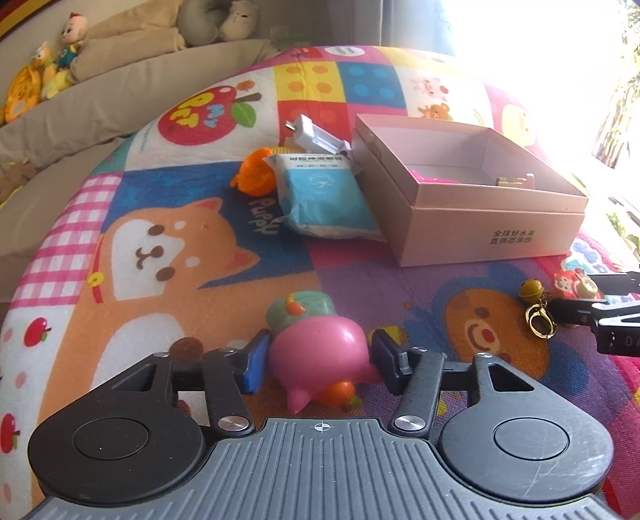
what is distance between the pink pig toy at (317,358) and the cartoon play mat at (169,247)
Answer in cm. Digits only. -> 19
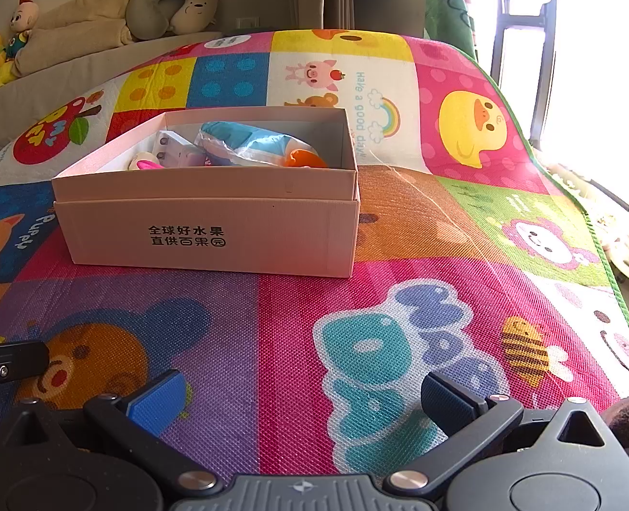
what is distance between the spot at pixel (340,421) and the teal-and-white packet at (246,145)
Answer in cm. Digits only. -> 20
